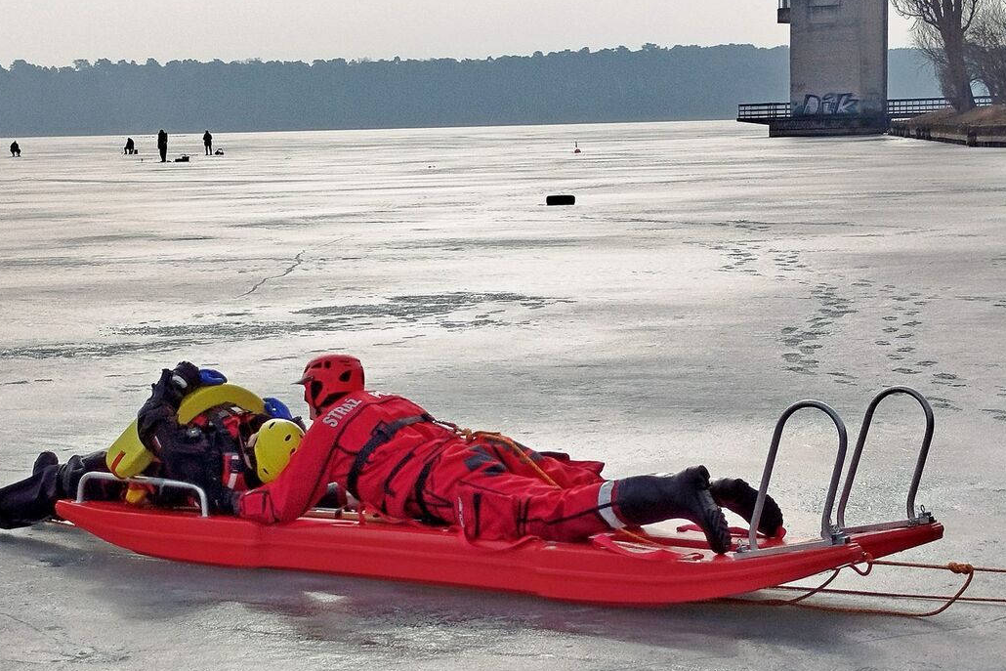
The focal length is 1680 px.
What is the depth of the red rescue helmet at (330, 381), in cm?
566.4
